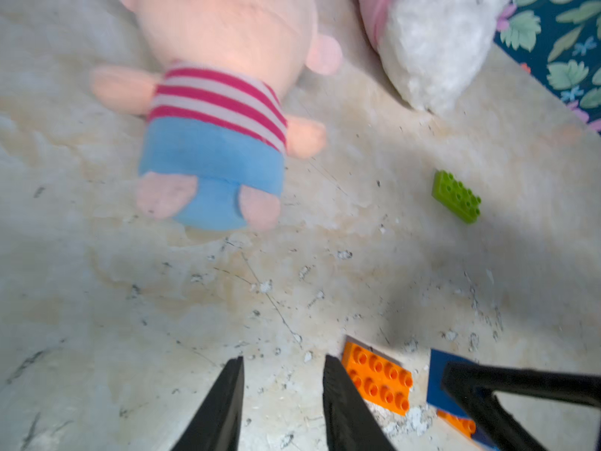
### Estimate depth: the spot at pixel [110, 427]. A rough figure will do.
13 centimetres

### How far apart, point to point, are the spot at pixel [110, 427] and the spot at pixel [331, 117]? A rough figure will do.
28 centimetres

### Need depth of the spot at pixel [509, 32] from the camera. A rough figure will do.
47 centimetres

